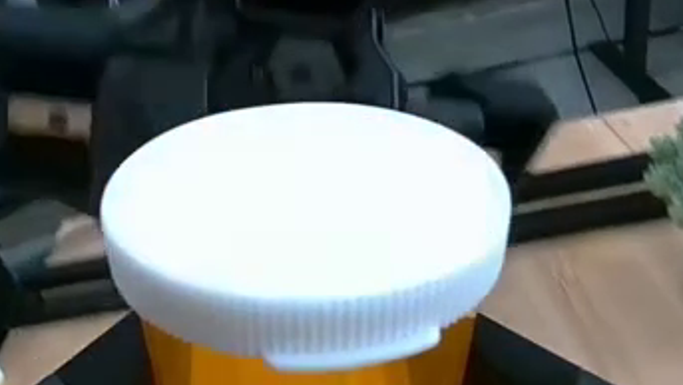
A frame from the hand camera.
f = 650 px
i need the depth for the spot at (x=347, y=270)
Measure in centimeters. 6.7 cm
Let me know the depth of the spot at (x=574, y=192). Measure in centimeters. 57.6 cm
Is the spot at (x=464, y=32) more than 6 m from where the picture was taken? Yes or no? no
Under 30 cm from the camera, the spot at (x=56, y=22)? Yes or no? yes
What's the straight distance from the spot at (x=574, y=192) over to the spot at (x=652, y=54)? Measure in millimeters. 2420 mm
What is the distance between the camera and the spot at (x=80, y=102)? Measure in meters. 0.177 m
